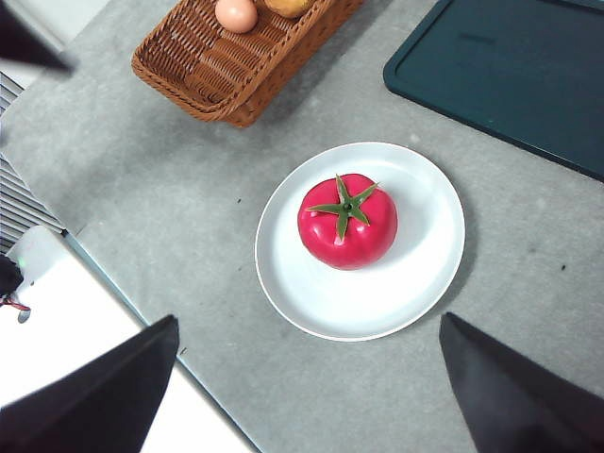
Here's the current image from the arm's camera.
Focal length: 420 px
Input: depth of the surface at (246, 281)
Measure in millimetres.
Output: 407
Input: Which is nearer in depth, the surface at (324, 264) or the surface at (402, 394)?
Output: surface at (402, 394)
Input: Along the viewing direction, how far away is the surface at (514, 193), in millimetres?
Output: 352
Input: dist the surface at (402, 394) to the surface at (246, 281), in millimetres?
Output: 172
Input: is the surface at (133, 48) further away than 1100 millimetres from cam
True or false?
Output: false
